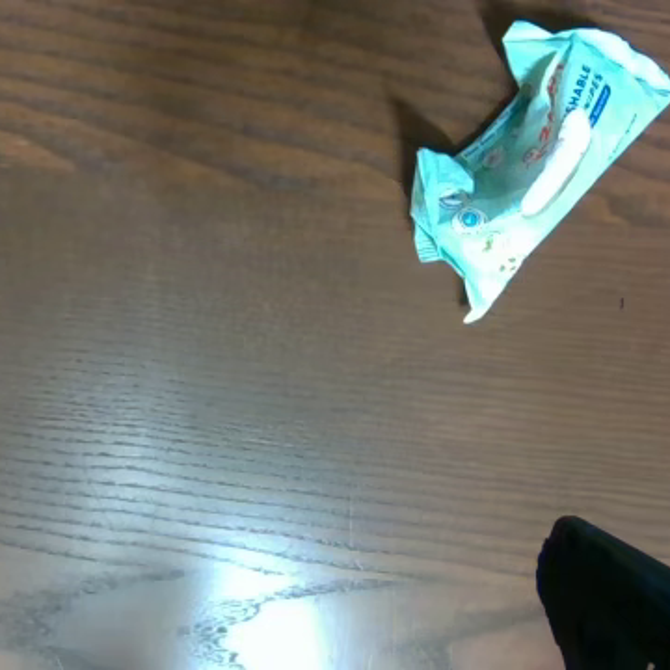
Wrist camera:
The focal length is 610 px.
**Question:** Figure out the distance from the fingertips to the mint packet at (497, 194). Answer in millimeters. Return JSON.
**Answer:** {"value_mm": 195}

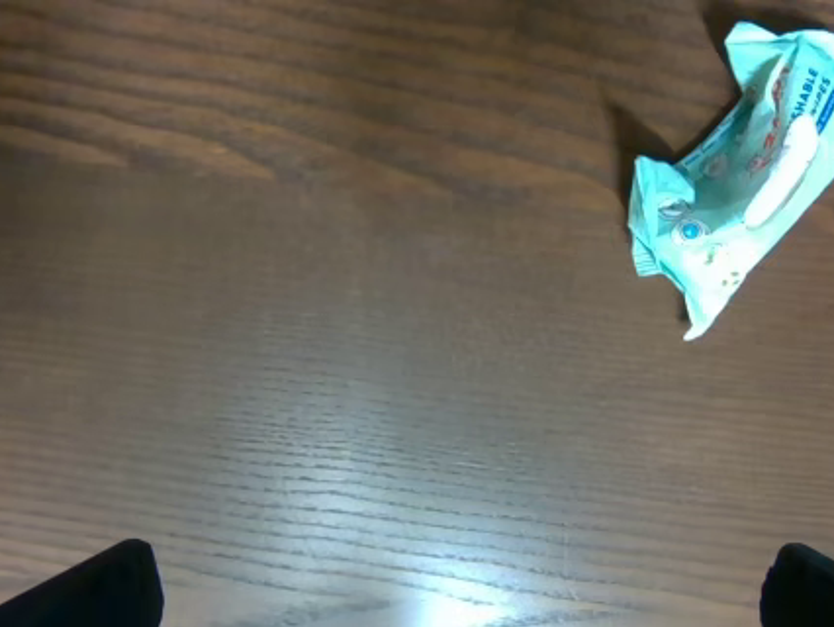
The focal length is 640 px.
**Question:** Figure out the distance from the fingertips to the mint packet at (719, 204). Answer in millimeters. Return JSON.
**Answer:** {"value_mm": 195}

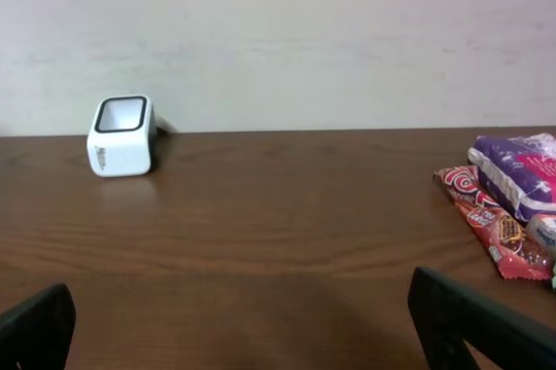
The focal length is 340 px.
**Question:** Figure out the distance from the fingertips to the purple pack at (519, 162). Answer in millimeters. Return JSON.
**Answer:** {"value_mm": 404}

